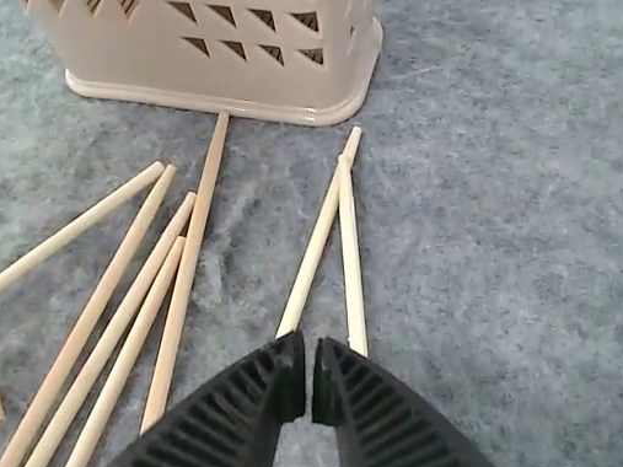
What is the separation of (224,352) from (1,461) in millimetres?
76

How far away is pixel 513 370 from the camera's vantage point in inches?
6.78

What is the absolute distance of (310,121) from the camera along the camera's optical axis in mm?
237

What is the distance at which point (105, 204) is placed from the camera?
228 millimetres

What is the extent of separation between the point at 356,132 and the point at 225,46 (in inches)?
2.40

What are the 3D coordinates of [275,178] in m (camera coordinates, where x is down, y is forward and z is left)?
(-0.022, 0.225, 0.014)

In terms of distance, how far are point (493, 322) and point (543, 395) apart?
27 mm

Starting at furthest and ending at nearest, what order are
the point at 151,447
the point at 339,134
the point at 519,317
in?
1. the point at 339,134
2. the point at 519,317
3. the point at 151,447

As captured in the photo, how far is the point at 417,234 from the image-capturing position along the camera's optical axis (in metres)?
0.203

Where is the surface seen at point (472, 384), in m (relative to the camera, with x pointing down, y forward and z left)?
(0.048, 0.172, -0.051)

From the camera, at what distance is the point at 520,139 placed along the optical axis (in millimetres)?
218

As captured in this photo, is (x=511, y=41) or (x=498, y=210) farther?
(x=511, y=41)

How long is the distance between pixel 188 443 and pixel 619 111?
0.209 meters

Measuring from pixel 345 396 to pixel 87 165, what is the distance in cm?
18.3

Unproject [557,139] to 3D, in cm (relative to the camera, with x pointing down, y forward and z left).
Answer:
(-3.7, 21.5, -9.7)

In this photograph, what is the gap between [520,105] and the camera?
0.228m

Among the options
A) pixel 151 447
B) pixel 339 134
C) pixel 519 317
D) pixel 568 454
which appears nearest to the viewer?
pixel 151 447

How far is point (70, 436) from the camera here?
18.3cm

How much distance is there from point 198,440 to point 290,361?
0.093 feet

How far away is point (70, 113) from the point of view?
0.264 meters

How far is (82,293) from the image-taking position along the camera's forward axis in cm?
21.0

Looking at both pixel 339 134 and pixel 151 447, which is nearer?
pixel 151 447

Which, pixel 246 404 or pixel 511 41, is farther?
pixel 511 41
